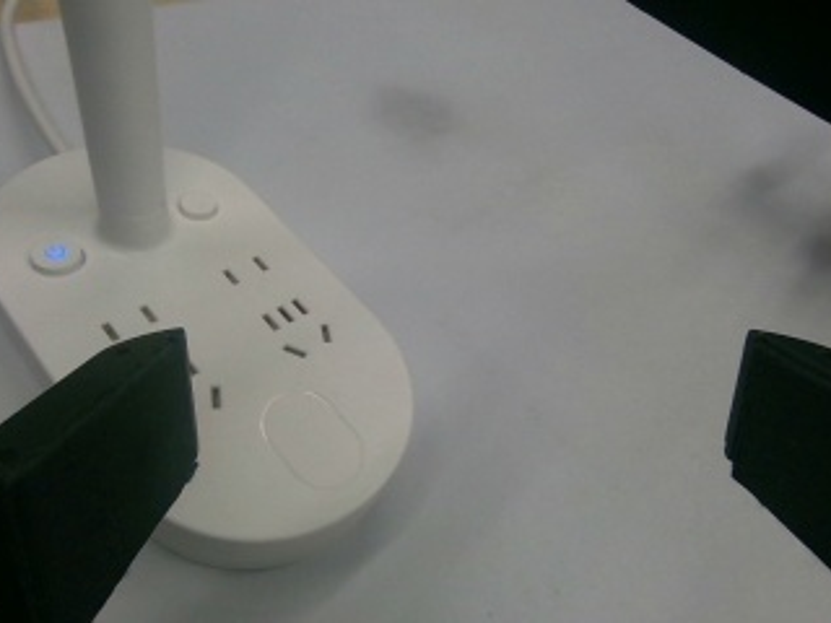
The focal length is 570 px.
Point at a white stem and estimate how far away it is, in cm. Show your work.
Pixel: (123, 128)
Edges: (84, 126), (159, 119)
Apparent size = √((159 − 84)² + (126 − 119)²) = 75 px
Actual size ≈ 2.1 cm
Distance from the camera = focal length × actual size / apparent size = 570 × 2.1 / 75 = 16.0 cm
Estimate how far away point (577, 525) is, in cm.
21.6
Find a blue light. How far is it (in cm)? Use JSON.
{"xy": [55, 258], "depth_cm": 18.6}
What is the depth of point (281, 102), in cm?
32.8
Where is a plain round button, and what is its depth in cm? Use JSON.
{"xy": [201, 203], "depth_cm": 21.8}
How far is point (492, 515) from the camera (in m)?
0.21
